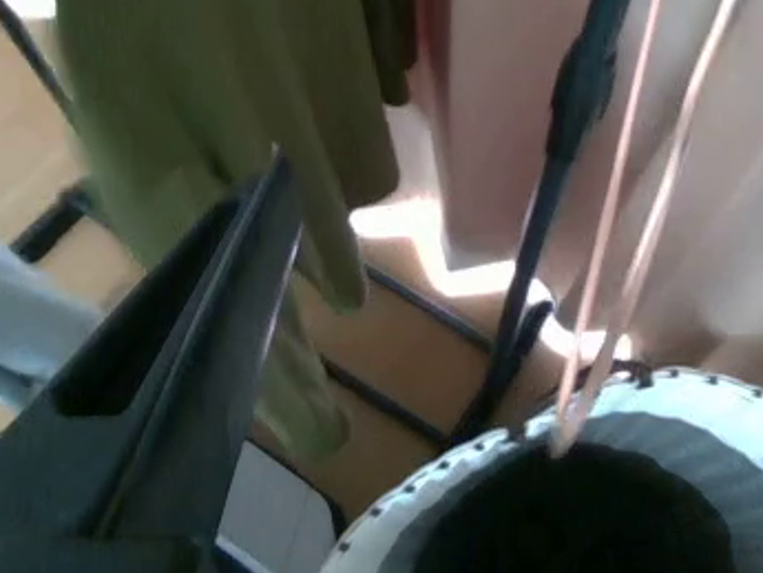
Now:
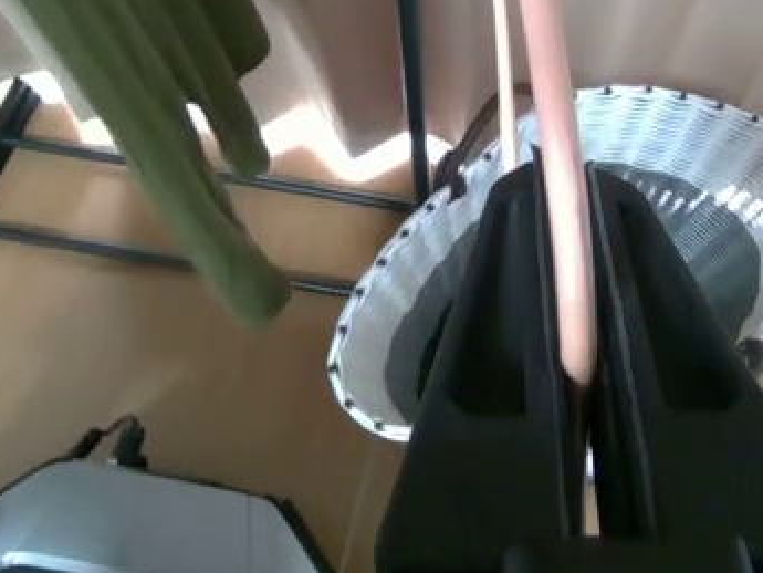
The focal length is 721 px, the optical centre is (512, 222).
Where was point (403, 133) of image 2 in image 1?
[509, 264]
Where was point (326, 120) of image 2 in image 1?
[436, 225]
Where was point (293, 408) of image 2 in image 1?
hidden
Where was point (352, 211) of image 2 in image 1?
[432, 327]
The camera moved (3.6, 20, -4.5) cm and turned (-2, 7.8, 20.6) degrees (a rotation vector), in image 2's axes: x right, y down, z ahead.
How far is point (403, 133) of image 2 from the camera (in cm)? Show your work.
In image 1: (509, 264)
Lens distortion: small
Without the rotation = (509, 264) rotated by (2, -7.8, -20.6) degrees = (423, 255)
Disparity in y = 255 − 133 = 122 px
Pixels from centre = 255 − 222 = 33 px
Depth = (focal length × move down − pixels from centre × move ahead) / disparity = (721 × 20 − 33 × (-4.5)) / 122 = (14420 − (-148.5)) / 122 = 14568.5 / 122 = 119.4 cm
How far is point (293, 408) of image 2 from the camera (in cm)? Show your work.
In image 1: hidden, so can't triangulate
Estimated depth ≈ 102.1 cm
